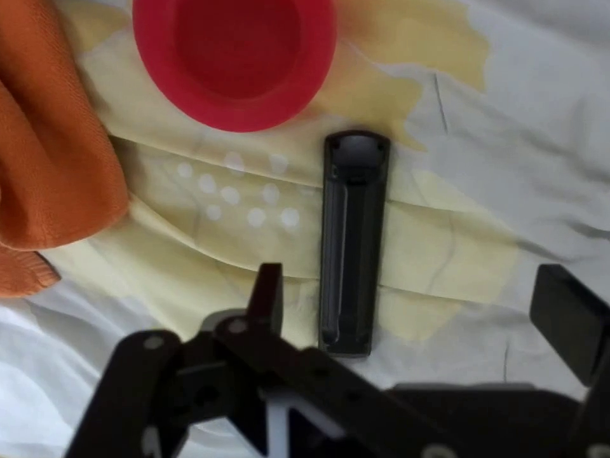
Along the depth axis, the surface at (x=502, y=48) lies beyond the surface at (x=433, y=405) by 22.3 cm.
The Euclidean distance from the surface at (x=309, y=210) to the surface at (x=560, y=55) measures 20.7 cm.
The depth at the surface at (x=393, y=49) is 31.6 cm.
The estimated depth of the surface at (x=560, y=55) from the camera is 31.2 cm.
